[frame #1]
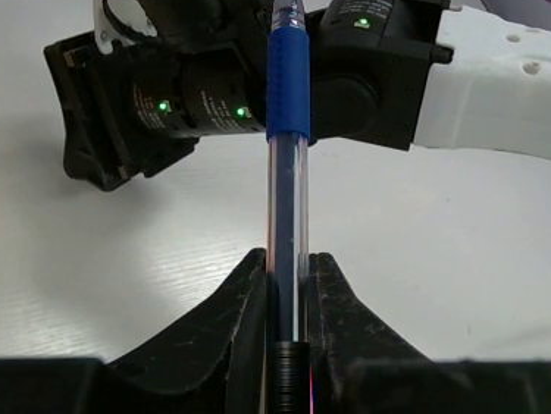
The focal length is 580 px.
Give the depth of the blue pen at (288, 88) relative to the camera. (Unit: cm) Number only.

13.5

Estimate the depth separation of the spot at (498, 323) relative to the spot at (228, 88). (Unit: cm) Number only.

24.5

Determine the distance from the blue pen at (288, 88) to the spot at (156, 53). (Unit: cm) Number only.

23.2

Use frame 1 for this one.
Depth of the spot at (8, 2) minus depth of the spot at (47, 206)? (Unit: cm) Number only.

8.3

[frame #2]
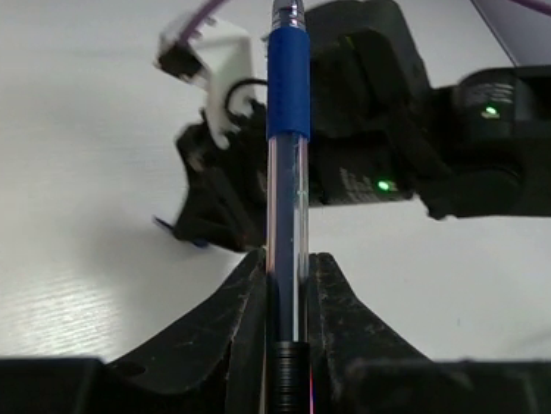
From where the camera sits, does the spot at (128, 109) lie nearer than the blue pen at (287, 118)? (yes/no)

No.

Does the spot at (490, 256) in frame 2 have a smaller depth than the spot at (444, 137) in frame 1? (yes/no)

No.

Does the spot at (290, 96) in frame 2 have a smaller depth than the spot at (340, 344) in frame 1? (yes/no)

No.

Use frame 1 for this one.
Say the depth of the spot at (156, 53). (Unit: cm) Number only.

34.6

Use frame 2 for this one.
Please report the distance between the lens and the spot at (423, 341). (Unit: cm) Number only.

51.0

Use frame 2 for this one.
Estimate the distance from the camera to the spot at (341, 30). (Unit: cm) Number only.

27.0

